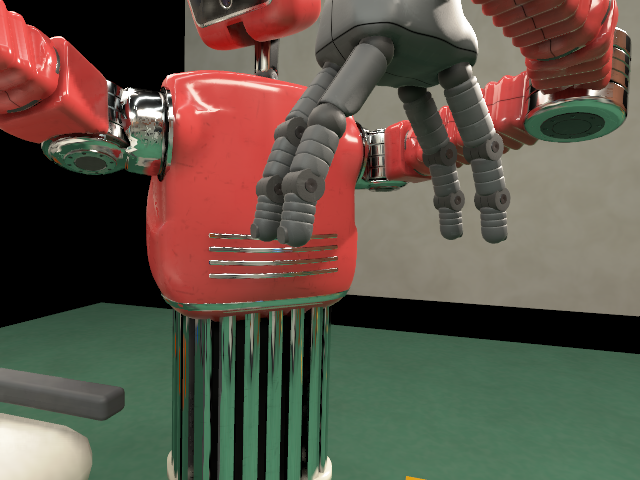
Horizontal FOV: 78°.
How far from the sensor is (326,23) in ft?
0.72

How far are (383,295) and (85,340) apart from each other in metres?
3.37

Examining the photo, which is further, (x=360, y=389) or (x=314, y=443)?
(x=360, y=389)

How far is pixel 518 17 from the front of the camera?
1.066 ft

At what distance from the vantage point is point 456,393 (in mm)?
2335

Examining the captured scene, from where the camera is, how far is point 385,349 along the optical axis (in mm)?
3095

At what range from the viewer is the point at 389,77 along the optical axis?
0.24 m

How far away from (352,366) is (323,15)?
8.841 feet

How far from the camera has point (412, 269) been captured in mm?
5077

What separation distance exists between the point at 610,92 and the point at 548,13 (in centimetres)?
13.4

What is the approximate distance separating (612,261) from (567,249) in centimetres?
47.2

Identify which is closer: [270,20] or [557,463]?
[270,20]

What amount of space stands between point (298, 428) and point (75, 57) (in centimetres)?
59.0

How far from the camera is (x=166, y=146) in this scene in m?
0.53

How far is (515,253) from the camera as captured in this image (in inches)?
187.19

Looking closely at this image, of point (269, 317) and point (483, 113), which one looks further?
point (269, 317)

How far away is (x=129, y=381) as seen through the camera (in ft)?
7.83

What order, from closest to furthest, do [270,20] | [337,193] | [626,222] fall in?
1. [270,20]
2. [337,193]
3. [626,222]

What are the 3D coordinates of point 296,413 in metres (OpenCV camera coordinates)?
(-0.037, 0.276, 0.633)

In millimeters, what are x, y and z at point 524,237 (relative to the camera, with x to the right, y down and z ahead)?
(2426, -30, 4721)

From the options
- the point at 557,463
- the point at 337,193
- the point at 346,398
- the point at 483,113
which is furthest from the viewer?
the point at 346,398

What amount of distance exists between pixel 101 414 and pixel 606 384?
307.7 cm

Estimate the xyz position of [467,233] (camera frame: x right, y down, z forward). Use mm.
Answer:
(1811, -80, 4885)
